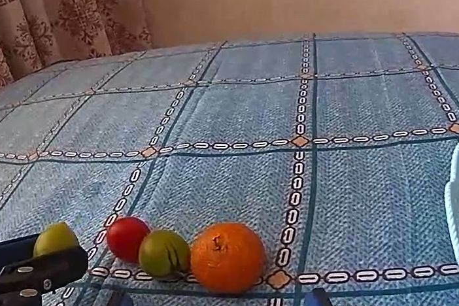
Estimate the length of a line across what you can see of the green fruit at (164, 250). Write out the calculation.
Physical span ≈ 2.6 cm
Edges: (164, 230), (164, 277)
Span in the image = 277 - 230 = 47 px
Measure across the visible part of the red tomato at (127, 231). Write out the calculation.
Physical span ≈ 2.6 cm
Edges: (117, 256), (134, 217)
Span in the image = √((134 - 117)² + (256 - 217)²) = 43 px
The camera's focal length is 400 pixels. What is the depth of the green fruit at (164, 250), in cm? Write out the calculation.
Distance = focal length × physical span / span in the image = 400 × 2.6 / 47 = 22.1 cm
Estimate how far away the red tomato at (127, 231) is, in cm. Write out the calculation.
Distance = focal length × physical span / span in the image = 400 × 2.6 / 43 = 24.2 cm
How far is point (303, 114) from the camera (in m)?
0.336
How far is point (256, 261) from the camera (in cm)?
20.2
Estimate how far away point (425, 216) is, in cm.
22.1
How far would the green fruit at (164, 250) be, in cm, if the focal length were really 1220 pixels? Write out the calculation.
Distance = focal length × physical span / span in the image = 1220 × 2.6 / 47 = 67.5 cm
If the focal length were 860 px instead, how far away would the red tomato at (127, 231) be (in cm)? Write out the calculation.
Distance = focal length × physical span / span in the image = 860 × 2.6 / 43 = 52.0 cm
